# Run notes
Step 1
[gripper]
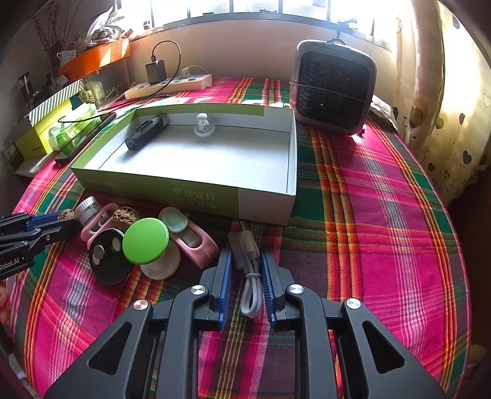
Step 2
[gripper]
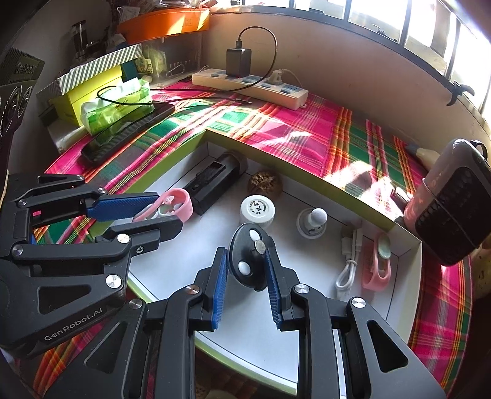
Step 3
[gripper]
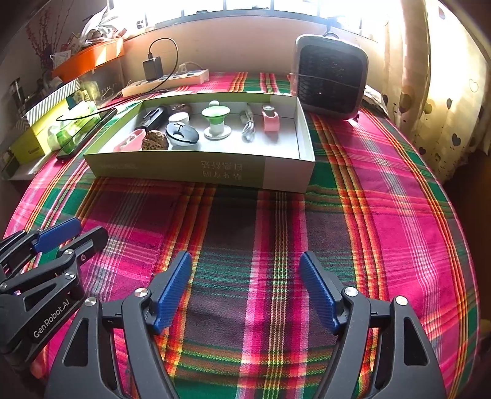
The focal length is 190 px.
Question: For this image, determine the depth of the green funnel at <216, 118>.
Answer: The green funnel at <216, 118> lies at roughly 0.189 meters from the camera.

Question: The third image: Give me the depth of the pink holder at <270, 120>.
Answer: The pink holder at <270, 120> sits 0.203 meters from the camera.

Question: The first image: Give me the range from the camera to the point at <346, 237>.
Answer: From where the picture was taken, the point at <346, 237> is about 0.137 meters away.

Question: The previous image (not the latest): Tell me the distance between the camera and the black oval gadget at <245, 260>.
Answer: The camera sees the black oval gadget at <245, 260> at a depth of 0.115 meters.

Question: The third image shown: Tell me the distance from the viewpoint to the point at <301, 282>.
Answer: The camera depth at the point at <301, 282> is 0.112 meters.

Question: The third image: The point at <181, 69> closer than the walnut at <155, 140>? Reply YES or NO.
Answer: NO

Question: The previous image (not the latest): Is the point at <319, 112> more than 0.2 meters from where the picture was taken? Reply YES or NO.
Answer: YES

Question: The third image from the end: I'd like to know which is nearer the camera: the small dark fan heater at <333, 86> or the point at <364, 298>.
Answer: When the small dark fan heater at <333, 86> and the point at <364, 298> are compared by distance to the camera, the closer is the point at <364, 298>.

